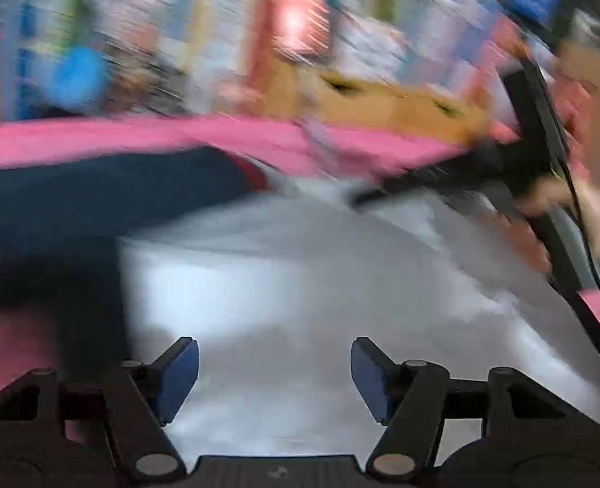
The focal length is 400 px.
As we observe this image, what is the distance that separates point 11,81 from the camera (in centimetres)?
34.0

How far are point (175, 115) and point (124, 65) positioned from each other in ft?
0.33

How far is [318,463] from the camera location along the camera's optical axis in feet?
0.20

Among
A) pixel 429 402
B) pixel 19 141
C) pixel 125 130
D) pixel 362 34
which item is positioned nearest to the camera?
pixel 429 402

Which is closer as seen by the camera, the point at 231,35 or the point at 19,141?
the point at 19,141

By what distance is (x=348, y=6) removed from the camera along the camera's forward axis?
56.2 centimetres

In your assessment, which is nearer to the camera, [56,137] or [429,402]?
[429,402]

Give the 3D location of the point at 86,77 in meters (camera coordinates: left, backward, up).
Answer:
(0.232, -0.370, 0.185)

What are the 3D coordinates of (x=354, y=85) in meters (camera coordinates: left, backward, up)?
(-0.085, -0.579, 0.240)

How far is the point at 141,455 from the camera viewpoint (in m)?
0.06

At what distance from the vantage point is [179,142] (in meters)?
0.43

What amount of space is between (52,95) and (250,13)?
0.28 meters

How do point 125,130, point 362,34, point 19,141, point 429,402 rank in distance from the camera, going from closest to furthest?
point 429,402 < point 19,141 < point 125,130 < point 362,34

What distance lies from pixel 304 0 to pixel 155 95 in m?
0.25

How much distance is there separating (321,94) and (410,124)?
0.20 meters

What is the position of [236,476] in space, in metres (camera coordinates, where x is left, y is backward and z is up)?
(0.010, -0.057, -0.038)

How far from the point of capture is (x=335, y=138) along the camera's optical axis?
561mm

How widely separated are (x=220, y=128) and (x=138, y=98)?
0.12m

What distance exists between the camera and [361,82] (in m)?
0.58

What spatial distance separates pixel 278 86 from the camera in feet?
1.74

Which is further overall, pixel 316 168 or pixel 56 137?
pixel 316 168

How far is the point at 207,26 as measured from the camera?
1.544ft

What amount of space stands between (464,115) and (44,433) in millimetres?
806
